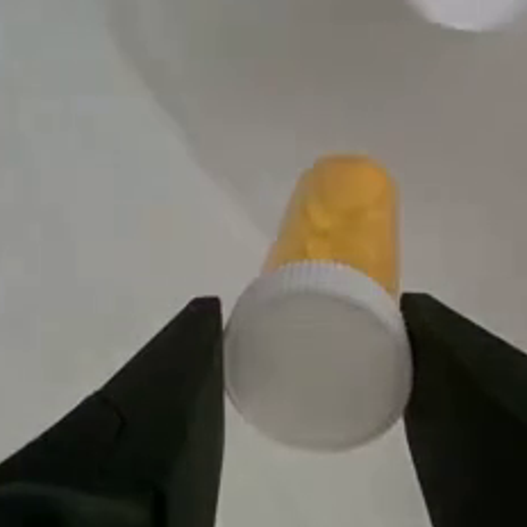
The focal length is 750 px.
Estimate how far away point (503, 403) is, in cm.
7.2
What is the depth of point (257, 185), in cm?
23.4
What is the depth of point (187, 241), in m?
0.24
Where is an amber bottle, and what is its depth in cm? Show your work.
Location: (325, 269)
Opposite edges: (231, 310), (399, 299)
Size in the image = √((399 − 231)² + (310 − 299)²) = 168 px
Real size ≈ 2.3 cm
Distance = focal length × real size ÷ size in the image = 750 × 2.3 ÷ 168 = 10.3 cm
